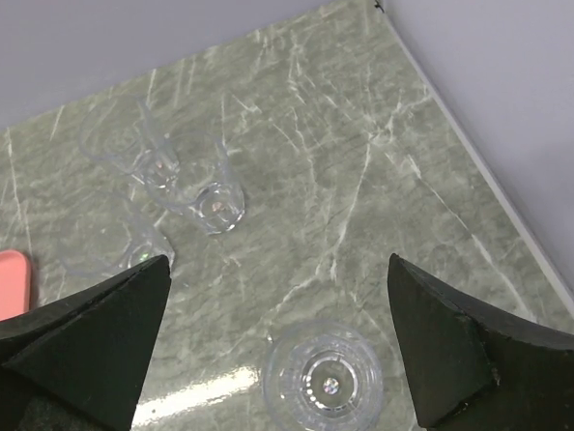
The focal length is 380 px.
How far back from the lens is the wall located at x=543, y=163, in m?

0.336

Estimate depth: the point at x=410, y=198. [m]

0.398

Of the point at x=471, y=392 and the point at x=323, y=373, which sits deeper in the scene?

point at x=323, y=373

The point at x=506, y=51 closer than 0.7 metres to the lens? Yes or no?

yes

